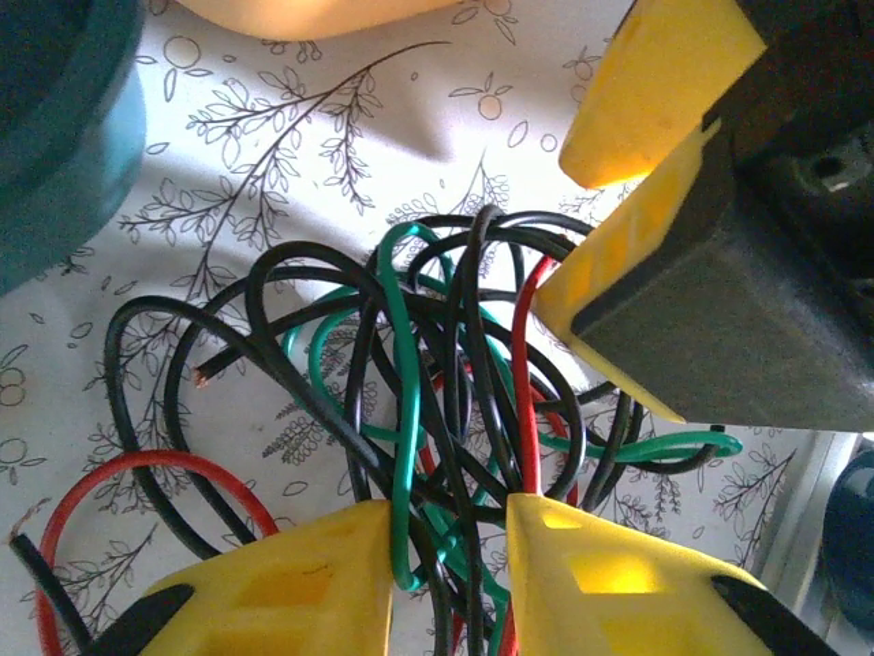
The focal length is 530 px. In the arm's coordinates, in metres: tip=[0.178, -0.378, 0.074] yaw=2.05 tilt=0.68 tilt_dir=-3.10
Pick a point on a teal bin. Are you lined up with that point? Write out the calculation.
Teal bin: at (71, 92)
Going straight down, the gripper lands at: (429, 510)
Gap right in the picture ≈ -0.059 m
Gap up in the picture ≈ 0.064 m
Picture right, in the arm's axes = (cos(yaw), sin(yaw)) = (cos(2.05), sin(2.05)) = (-0.461, 0.887)
Picture up, in the arm's axes = (-sin(yaw), cos(yaw)) = (-0.887, -0.461)
Move = gap right × picture right + gap up × picture up = -0.059 × (-0.461, 0.887) + 0.064 × (-0.887, -0.461) = (-0.030, -0.082) m
Target = tip + move = (0.178, -0.378) + (-0.030, -0.082) = (0.148, -0.460) m
Length of the move = √((-0.030)² + (-0.082)²) = 0.087 m
Lined up (within 0.02 m)? 0.087 ≥ 0.02, so no
